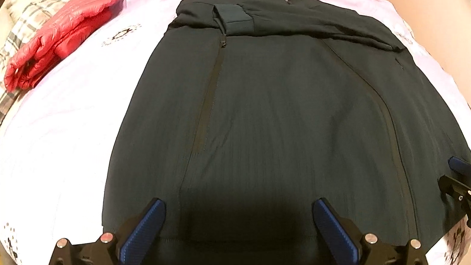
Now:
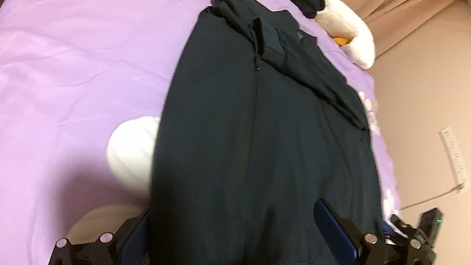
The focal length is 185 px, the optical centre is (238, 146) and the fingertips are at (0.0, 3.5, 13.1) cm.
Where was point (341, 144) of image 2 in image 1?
[360, 72]
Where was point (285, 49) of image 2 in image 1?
[251, 14]
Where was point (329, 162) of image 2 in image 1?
[340, 95]
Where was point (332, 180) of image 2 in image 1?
[349, 114]
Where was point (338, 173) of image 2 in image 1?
[359, 105]
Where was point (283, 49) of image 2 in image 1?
[249, 16]
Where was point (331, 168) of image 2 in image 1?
[346, 103]
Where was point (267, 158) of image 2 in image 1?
[229, 121]
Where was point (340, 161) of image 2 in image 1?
[359, 91]
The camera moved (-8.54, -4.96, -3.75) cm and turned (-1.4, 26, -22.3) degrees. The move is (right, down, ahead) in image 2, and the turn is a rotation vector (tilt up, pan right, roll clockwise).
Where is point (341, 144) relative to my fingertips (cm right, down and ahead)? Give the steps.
Same point in image 1: (360, 72)
Lens distortion: too large to triangulate
Depth by eye ≈ 28.3 cm
Right of the camera ≈ 17.7 cm
Down from the camera ≈ -0.5 cm
From the fingertips = (right, down, depth) − fingertips = (17.7, -0.5, 28.3) − (0.0, 3.5, 13.1) = (17.7, -4.0, 15.2) cm
Is that point where the fingertips would close? no
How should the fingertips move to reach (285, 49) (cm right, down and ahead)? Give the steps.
Same point in image 1: (251, 14)
Lens distortion: too large to triangulate
Depth by eye ≈ 27.8 cm
Right of the camera ≈ 8.0 cm
Down from the camera ≈ -16.8 cm
From the fingertips = (right, down, depth) − fingertips = (8.0, -16.8, 27.8) − (0.0, 3.5, 13.1) = (8.0, -20.3, 14.7) cm
Is that point where the fingertips would close? no
